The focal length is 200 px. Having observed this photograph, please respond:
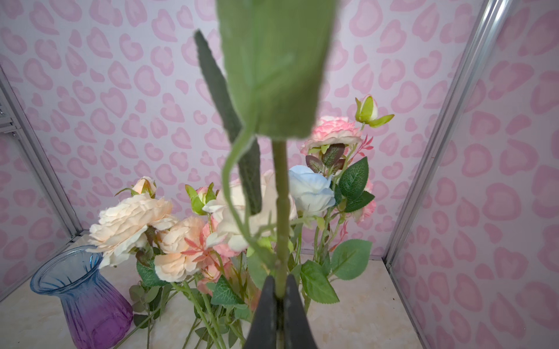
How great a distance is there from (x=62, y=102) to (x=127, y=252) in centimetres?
67.5

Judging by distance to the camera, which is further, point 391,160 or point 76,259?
point 391,160

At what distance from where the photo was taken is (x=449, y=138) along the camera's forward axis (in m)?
0.51

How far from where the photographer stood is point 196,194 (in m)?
0.21

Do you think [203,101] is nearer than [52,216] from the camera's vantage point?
Yes

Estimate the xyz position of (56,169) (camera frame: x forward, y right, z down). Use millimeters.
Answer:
(661, -751, -19)

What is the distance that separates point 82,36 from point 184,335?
747 millimetres

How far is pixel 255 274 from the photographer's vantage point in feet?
0.62

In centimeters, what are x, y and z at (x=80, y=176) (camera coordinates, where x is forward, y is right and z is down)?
(66.8, -67.6, 0.4)

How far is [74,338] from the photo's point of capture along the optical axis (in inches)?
16.11

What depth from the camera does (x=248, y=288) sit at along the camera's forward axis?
21.5 cm

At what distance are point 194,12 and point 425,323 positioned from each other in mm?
983

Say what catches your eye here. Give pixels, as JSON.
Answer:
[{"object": "blurred leaf", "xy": [272, 60]}]

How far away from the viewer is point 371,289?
60.5 cm

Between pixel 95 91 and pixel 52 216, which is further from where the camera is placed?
pixel 52 216

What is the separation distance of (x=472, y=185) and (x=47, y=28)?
1.09m

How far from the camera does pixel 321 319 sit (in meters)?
0.53

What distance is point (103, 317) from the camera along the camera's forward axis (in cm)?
41.6
